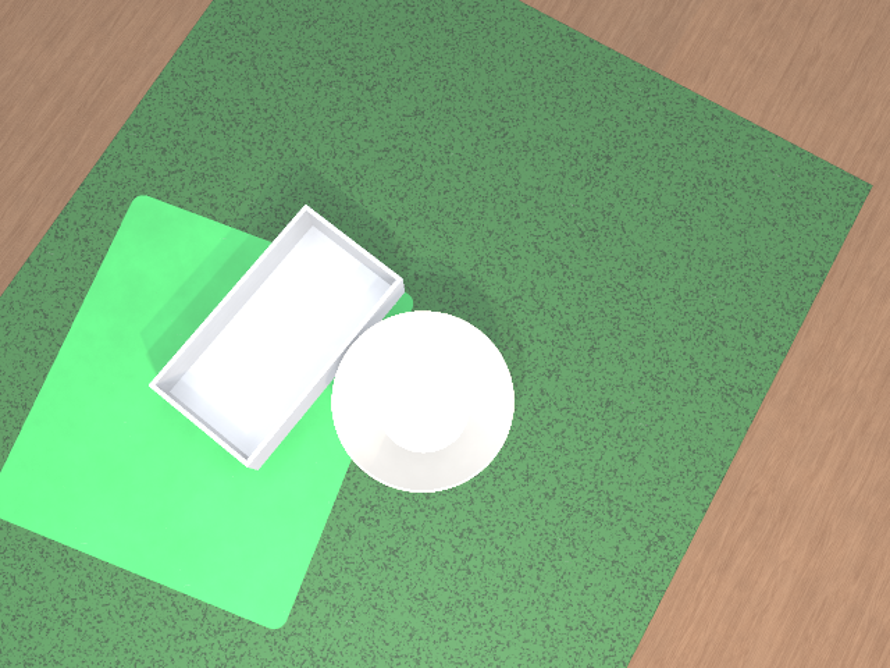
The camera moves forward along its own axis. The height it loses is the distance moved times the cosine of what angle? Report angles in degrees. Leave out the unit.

12

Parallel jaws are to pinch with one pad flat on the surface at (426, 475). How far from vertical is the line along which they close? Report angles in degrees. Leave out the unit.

52

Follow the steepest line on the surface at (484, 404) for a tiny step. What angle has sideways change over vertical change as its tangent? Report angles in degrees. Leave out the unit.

39

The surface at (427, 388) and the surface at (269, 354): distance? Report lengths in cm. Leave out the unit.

22.4

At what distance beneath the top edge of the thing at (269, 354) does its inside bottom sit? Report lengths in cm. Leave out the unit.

6.2

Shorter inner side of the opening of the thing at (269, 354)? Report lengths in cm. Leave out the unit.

15.7

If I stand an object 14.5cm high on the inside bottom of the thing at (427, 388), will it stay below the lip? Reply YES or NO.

NO

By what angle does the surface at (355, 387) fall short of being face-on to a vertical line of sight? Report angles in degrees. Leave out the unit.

52

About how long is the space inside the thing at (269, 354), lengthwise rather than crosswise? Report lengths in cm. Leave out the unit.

30.4

